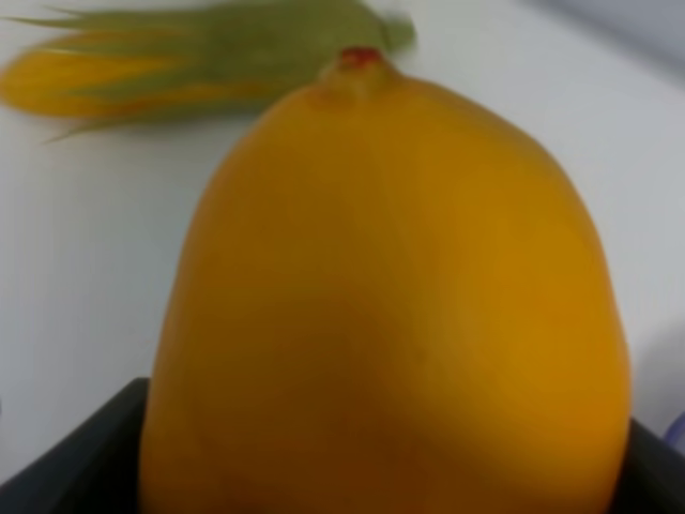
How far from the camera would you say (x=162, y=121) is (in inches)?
13.00

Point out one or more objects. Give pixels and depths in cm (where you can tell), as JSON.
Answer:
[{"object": "mango", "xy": [384, 312]}, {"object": "corn cob", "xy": [181, 54], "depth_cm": 31.2}]

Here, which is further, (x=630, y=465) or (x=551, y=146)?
(x=551, y=146)

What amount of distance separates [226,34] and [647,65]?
20.6cm

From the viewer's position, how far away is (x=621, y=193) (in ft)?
1.037

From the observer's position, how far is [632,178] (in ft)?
1.039

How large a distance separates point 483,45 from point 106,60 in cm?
18.5

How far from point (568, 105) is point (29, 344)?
0.949ft

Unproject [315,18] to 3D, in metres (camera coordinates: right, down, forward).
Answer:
(-0.012, -0.116, 0.311)

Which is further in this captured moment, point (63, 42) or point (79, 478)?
point (63, 42)

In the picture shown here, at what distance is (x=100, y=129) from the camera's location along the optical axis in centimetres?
33.1

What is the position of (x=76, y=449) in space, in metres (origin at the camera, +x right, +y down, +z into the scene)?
(-0.040, 0.028, 0.098)

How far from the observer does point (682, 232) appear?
0.313 metres

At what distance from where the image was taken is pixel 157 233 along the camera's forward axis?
0.323 m

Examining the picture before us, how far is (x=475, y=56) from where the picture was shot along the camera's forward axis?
32.6cm

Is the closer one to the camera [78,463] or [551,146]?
[78,463]

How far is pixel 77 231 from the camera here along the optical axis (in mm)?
325

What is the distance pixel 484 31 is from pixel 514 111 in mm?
44
